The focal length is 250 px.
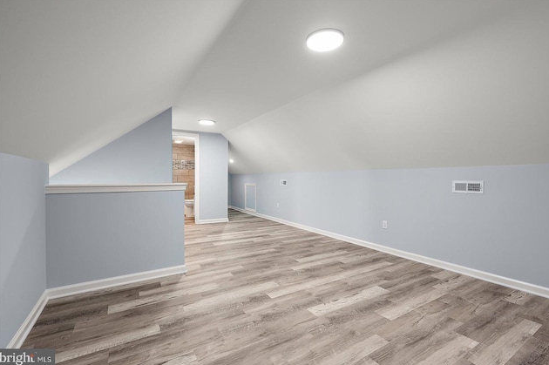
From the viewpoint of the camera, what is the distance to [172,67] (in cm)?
220

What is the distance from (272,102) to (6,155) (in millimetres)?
2881

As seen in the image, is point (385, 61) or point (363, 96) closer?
point (385, 61)

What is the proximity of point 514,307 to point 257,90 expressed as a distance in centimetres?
336

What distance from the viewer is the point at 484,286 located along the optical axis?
2620 millimetres

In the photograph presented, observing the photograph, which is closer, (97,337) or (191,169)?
(97,337)

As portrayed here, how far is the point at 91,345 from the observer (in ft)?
5.55

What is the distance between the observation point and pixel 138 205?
277cm

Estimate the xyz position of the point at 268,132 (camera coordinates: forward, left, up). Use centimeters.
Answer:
(497, 11, 98)

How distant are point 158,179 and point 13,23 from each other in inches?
141

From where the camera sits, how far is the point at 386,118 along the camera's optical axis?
3.03m

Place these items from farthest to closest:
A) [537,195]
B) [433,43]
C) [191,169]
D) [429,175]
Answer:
[191,169] → [429,175] → [537,195] → [433,43]

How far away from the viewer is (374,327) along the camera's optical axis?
6.19 ft

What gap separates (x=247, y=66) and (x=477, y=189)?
9.42ft

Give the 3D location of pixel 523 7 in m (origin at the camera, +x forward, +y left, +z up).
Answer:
(1.56, -1.52, 1.07)

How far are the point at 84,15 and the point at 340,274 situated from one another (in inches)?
117

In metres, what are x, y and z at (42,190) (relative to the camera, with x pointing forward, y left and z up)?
(2.27, 2.09, -0.07)

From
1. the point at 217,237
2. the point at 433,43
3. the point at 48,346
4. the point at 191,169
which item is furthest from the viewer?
the point at 191,169

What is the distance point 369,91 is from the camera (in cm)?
285

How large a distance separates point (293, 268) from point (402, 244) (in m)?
1.68

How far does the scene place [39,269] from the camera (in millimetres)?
2170

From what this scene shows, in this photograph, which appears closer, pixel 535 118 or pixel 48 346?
pixel 48 346

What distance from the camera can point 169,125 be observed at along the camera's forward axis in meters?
4.07
